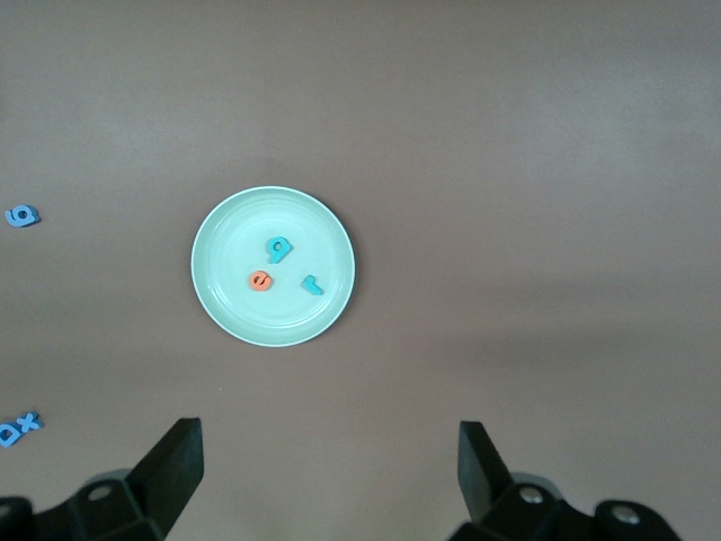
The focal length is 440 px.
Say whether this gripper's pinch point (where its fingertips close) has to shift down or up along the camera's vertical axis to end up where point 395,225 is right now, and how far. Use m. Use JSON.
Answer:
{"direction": "up", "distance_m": 0.118}

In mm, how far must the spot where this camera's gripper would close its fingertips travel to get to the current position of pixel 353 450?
475

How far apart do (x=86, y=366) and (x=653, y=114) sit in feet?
2.600

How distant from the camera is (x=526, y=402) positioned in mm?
588

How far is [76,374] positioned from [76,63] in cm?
39.4

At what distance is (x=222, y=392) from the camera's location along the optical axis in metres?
0.586

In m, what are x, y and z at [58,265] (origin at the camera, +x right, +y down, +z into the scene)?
(-0.391, -0.009, 0.553)

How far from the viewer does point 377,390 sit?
585 mm

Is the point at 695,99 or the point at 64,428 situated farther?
the point at 64,428

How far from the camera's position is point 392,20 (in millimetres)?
503

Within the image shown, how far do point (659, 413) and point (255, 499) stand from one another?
0.574m

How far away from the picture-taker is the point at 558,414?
0.591 meters

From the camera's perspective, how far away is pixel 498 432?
59.5cm

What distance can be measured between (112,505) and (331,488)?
0.569 meters

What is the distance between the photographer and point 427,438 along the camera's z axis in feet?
1.959

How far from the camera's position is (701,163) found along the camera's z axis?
1.750ft

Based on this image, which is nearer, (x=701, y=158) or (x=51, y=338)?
(x=701, y=158)

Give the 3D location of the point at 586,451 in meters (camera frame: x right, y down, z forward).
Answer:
(0.310, 0.249, 0.600)

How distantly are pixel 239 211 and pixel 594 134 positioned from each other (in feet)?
1.450

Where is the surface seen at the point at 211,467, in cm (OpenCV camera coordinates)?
(-21.3, 27.3, 60.6)

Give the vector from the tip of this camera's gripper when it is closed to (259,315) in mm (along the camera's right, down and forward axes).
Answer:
(-122, -5, 395)

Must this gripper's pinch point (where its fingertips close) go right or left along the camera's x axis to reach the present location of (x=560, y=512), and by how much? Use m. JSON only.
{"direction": "right", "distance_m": 0.057}

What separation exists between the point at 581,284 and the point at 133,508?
56.8 centimetres

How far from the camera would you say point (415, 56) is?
1.675 ft

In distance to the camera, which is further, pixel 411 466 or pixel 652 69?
pixel 411 466
